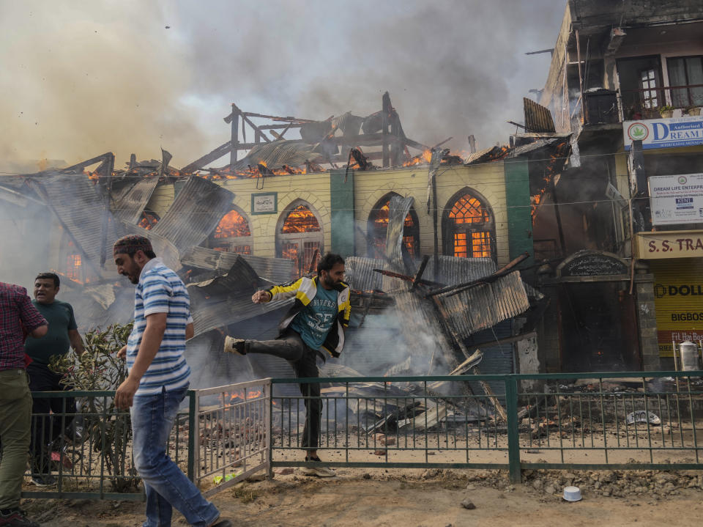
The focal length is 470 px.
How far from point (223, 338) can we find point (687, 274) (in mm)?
13642

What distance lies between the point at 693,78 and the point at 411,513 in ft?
57.7

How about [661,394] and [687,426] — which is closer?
[661,394]

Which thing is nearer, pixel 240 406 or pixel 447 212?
pixel 240 406

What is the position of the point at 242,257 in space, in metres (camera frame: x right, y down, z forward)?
(-2.92, -0.16, 12.55)

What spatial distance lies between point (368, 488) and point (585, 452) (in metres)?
3.35

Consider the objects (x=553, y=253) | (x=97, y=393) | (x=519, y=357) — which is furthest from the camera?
(x=553, y=253)

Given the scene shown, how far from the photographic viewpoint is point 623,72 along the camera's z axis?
15.7 metres

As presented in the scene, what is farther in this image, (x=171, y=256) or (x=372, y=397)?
(x=171, y=256)

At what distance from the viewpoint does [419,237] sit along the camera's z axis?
44.9 feet

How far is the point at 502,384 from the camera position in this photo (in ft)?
37.1

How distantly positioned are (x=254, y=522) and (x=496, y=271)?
10394 mm

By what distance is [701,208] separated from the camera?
42.0 feet

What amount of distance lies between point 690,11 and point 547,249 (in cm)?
825

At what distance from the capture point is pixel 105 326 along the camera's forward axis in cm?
1376

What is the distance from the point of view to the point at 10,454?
3.51m

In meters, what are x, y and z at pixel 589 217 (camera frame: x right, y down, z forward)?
(8.35, -1.62, 16.50)

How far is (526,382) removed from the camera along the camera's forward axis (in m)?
11.8

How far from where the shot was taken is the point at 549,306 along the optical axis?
13.2 meters

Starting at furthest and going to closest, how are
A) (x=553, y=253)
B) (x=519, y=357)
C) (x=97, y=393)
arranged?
(x=553, y=253) > (x=519, y=357) > (x=97, y=393)

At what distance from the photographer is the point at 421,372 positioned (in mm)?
11328

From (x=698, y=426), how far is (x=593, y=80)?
12753 millimetres

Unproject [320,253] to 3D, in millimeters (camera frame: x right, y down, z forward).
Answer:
(-917, -302, 13883)
